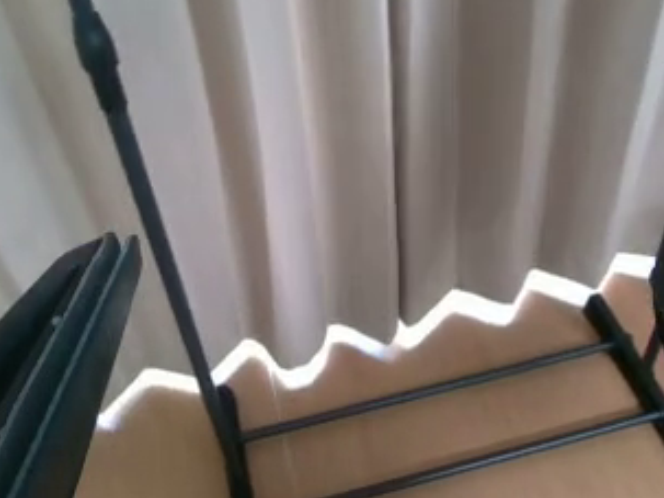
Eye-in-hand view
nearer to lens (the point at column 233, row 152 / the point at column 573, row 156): The point at column 233, row 152
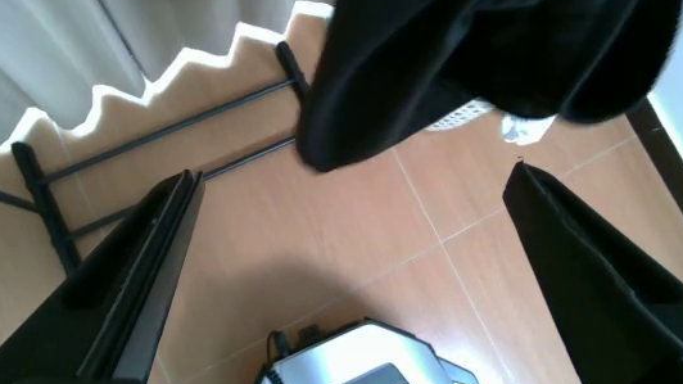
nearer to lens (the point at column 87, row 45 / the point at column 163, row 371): The point at column 87, row 45
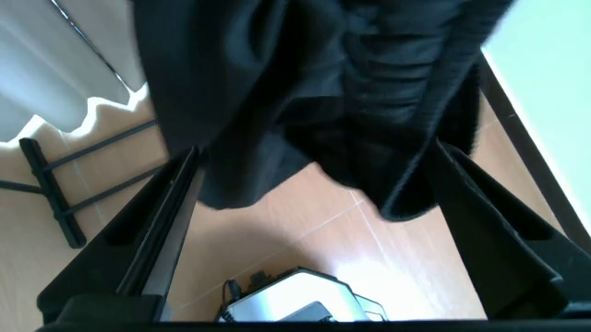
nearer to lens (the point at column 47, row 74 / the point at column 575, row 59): The point at column 47, row 74
